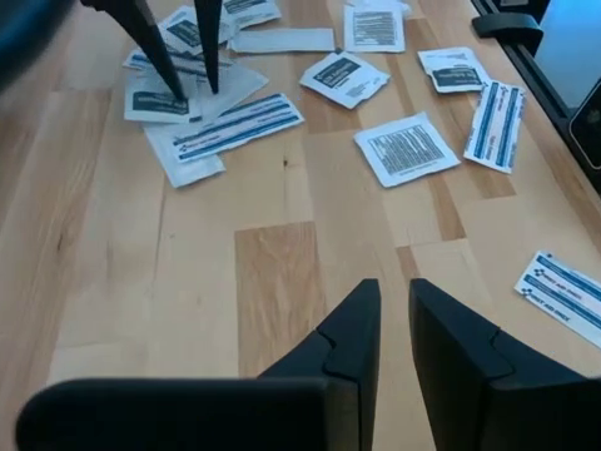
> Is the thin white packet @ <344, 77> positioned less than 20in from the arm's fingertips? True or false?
True.
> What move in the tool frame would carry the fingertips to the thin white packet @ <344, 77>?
Left by 0.9in / up by 2.3in / forward by 9.5in.
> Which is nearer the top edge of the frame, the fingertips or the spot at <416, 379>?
The fingertips.
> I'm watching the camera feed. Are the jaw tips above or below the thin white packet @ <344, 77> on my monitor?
Below.
